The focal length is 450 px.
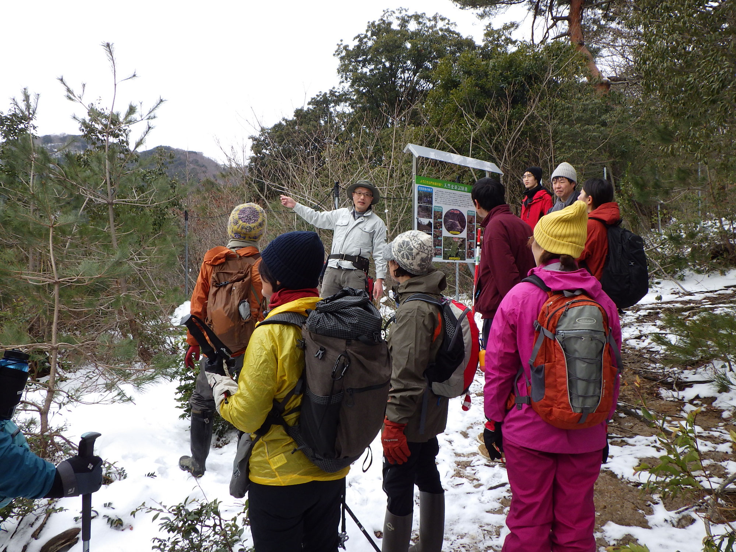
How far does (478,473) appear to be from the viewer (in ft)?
11.1

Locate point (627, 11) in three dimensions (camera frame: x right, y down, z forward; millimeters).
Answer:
(6252, -6367, 10938)

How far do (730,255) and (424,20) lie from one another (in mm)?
14451

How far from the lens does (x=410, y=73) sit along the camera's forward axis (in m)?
16.4

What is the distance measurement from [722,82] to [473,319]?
3502 millimetres

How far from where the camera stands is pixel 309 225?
30.5ft

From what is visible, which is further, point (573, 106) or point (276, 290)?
point (573, 106)

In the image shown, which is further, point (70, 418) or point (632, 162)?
point (632, 162)

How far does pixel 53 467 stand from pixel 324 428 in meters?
1.03

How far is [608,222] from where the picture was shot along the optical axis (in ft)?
10.5

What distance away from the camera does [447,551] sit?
256 centimetres

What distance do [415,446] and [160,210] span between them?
20.9 ft

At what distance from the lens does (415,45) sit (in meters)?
16.1

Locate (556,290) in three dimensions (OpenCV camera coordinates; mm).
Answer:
(770, 61, 1854)

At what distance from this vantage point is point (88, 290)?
3430 mm

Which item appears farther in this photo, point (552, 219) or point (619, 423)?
point (619, 423)

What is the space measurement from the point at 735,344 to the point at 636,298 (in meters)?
1.37

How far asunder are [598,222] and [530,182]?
1565 millimetres

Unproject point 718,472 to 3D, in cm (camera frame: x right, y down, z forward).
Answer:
(230, 129, 298)

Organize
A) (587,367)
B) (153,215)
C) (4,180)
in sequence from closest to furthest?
(587,367)
(4,180)
(153,215)

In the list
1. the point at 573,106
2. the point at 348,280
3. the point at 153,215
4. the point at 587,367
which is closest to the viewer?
the point at 587,367

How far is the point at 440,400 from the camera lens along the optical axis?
2244mm

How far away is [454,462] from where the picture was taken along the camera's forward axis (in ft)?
11.6
